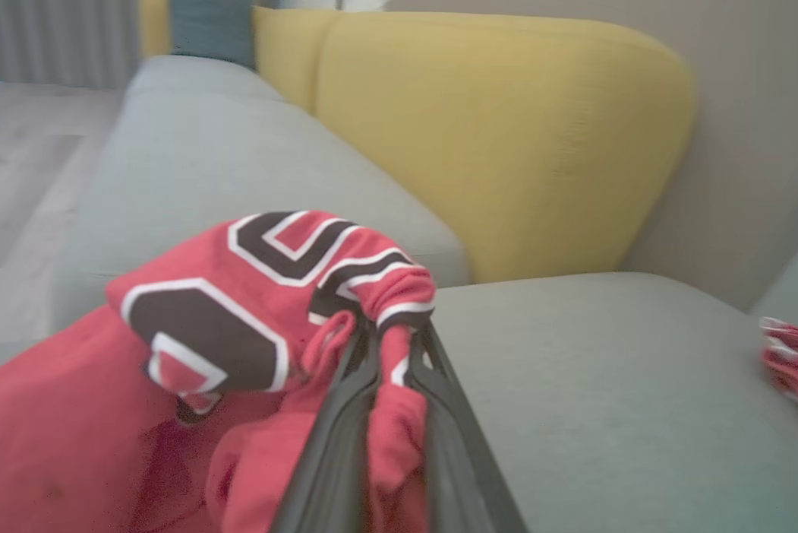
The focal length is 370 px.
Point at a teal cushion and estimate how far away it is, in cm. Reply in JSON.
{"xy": [209, 21], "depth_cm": 199.7}
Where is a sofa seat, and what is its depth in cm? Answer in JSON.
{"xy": [219, 154], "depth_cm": 64.0}
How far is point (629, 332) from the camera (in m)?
0.377
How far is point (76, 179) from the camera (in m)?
1.305
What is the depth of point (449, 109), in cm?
69.3
